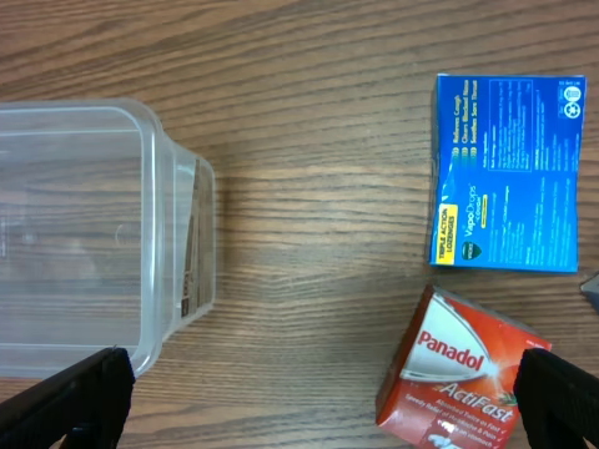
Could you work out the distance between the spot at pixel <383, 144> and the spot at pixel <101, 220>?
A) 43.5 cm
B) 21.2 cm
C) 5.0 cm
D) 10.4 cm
B
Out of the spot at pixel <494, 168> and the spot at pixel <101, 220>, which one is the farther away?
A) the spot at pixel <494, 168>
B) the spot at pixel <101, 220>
B
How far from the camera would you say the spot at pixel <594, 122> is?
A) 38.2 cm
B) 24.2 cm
B
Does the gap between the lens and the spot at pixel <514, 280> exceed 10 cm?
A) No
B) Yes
B
